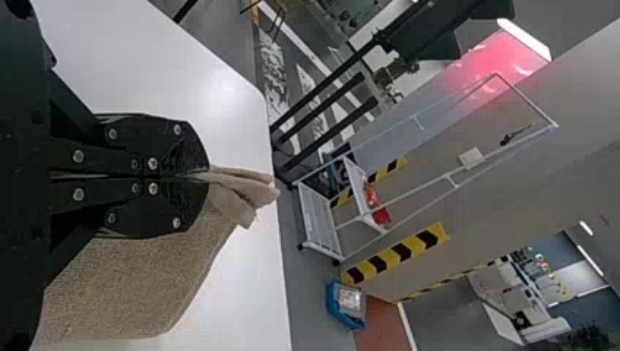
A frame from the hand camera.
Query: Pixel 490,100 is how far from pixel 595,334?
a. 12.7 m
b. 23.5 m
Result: a. 12.7 m
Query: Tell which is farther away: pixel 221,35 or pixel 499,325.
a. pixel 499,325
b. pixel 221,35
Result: a. pixel 499,325
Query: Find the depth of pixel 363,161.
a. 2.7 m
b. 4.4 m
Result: a. 2.7 m
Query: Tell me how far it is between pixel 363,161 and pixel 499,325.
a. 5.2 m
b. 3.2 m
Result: a. 5.2 m
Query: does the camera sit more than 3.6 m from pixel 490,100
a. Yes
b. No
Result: b. No
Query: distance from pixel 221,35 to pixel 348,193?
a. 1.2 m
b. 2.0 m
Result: b. 2.0 m
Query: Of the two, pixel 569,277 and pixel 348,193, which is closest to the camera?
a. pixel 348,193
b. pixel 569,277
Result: a. pixel 348,193
